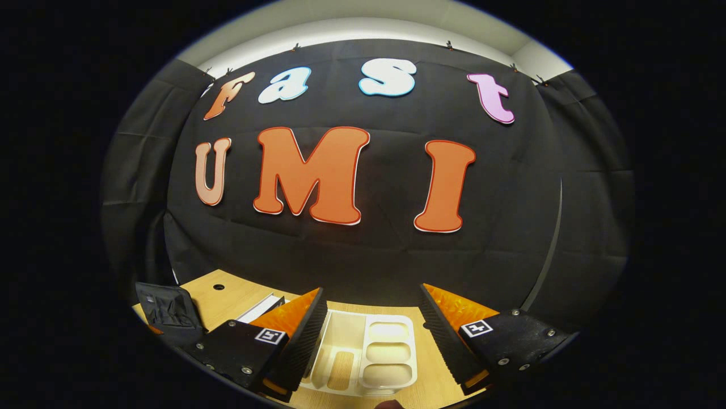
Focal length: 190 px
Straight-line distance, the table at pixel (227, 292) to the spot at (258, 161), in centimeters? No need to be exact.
61 centimeters
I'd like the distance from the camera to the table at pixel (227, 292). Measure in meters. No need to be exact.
0.51 meters
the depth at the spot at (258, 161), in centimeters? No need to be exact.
51 centimeters
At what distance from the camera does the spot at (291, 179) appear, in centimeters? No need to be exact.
52 centimeters
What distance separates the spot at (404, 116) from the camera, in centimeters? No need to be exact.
47 centimeters
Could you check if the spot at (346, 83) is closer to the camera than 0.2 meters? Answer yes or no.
No
